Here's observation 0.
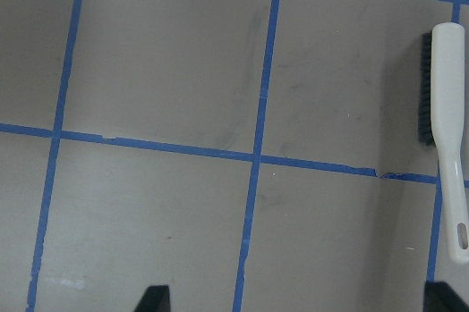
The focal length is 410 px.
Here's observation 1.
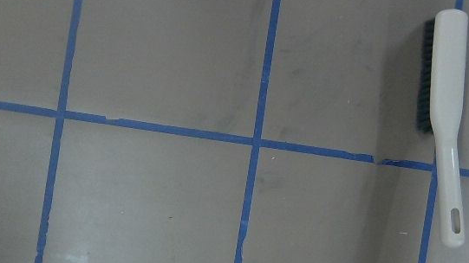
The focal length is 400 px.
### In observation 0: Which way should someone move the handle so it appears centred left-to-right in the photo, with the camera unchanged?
left

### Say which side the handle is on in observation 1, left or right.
right

